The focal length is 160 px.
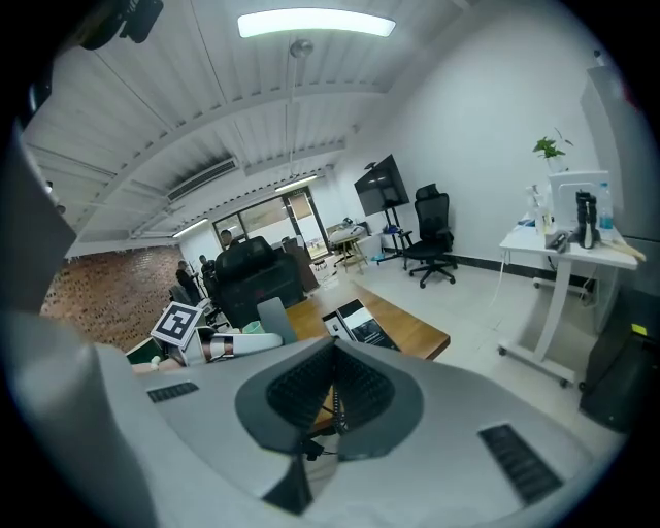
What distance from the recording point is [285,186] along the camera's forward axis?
344.1 cm

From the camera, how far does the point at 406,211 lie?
224.1 cm

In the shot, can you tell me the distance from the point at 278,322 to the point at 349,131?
144.78 inches

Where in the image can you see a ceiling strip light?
(314,23)

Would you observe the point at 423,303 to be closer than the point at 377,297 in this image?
No

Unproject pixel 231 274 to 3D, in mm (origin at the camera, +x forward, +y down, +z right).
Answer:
(696, 56, -494)

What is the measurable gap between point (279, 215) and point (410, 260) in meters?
3.53

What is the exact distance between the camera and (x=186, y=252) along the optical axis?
3637mm

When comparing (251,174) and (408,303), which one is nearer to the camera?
(408,303)

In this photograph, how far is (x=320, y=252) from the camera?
15.062ft

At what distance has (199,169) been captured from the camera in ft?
6.33

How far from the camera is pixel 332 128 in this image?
2360 mm

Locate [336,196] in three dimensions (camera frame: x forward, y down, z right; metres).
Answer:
(4.429, -2.004, 0.169)

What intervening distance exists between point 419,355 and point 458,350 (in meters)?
0.94

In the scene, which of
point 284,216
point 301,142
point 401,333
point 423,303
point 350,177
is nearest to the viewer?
point 401,333

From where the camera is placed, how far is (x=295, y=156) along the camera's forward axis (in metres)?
2.81

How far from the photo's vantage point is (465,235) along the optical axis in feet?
4.86

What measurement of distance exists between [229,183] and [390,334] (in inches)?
127.89
